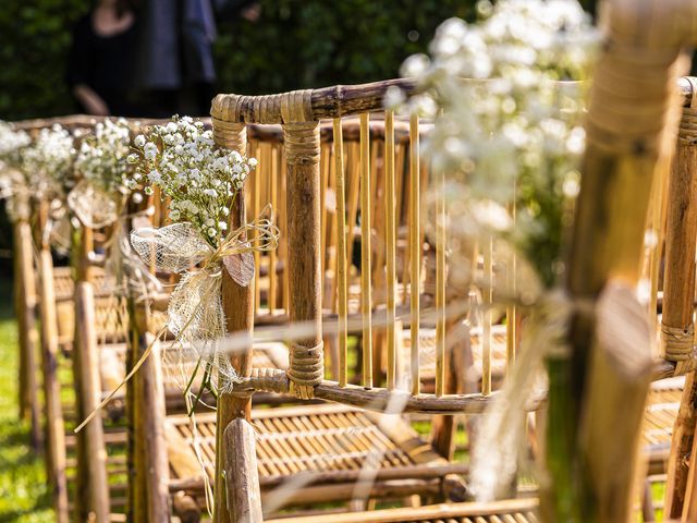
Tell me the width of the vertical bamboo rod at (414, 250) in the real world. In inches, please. I'd estimate 0.4in.
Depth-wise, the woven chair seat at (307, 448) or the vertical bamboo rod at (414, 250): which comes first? The vertical bamboo rod is nearer.
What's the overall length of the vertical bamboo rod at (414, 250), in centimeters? That's around 28.4cm.
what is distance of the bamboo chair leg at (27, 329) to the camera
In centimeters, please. Somewhere near 287.1cm.
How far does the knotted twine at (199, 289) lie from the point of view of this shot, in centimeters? Roughly 165.8cm from the viewpoint.
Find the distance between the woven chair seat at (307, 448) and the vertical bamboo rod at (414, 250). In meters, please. 0.655m
